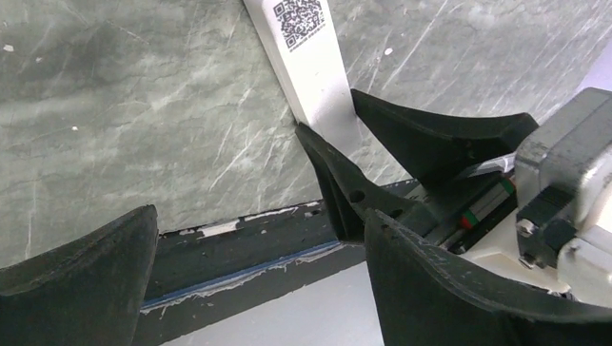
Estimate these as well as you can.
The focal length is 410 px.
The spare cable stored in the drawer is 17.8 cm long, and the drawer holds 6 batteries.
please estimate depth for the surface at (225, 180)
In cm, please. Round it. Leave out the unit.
27
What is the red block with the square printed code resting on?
The block with the printed code is white, not red, and it is on a grey-green marbled surface.
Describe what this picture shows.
A second robot gripper with black fingers reaches in from the right around a white block with a printed code on a marbled tabletop, while the camera's own black gripper fingers show at the bottom.
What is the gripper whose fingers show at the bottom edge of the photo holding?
Nothing, it is empty
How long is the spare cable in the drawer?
17.8 cm
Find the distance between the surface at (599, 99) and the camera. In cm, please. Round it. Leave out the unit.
15
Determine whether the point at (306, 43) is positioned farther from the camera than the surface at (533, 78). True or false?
false
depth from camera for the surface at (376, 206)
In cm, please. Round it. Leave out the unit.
21
